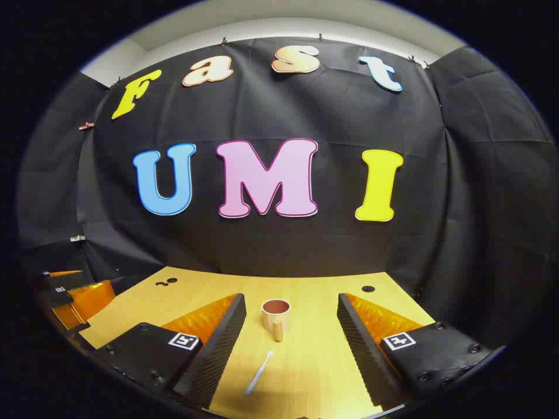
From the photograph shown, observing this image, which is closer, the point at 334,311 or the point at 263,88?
the point at 334,311

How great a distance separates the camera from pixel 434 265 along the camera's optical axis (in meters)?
0.590

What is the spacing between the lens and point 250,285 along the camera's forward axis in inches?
26.96

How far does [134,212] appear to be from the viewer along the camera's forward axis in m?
0.689

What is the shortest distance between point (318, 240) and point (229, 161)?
466 mm

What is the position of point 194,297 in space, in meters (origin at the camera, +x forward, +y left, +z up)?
(0.571, 0.323, -0.367)

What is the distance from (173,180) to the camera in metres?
0.647

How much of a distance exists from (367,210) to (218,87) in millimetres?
830

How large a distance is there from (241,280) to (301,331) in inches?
15.46

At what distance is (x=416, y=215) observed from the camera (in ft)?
2.030

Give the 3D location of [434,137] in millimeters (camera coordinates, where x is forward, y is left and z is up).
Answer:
(546, -668, 372)

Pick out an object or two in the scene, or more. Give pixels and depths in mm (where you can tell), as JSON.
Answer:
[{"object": "toothbrush", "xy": [258, 373]}, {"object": "cup", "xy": [276, 315], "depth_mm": 376}]

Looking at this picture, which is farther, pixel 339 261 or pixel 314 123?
pixel 339 261

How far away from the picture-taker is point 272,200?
2.165 feet

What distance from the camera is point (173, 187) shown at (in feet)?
2.144

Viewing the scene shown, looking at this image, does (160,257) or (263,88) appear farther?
(160,257)

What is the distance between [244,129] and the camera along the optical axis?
0.618 metres

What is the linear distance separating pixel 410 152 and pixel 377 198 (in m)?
0.269
